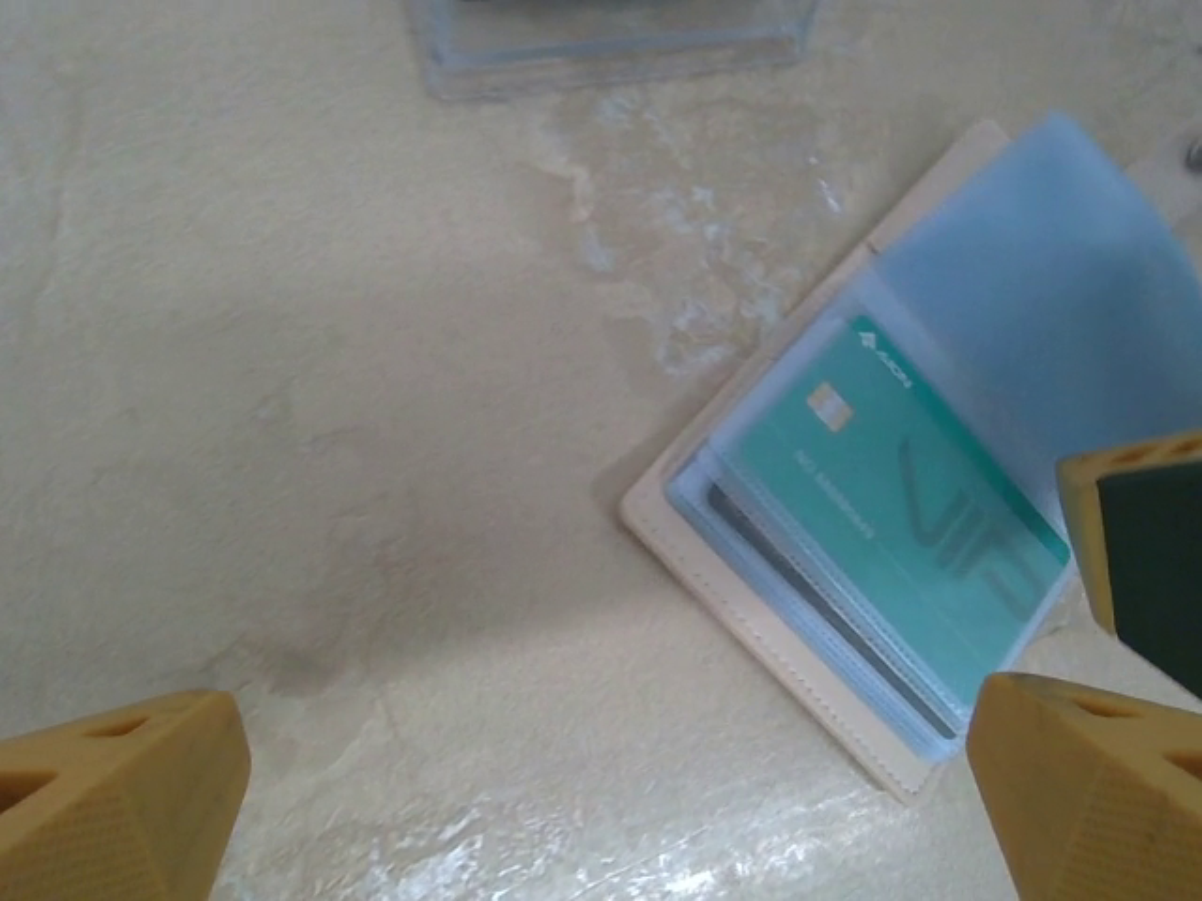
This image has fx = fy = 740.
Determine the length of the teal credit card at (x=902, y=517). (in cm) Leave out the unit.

9.1

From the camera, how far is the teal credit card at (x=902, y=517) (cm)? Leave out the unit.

18.0

